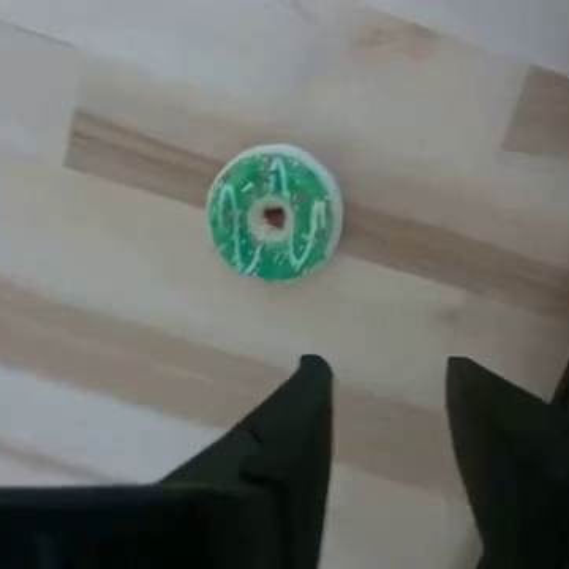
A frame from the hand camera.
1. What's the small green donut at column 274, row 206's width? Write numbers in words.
Five centimetres
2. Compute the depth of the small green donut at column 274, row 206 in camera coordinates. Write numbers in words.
Eighteen centimetres
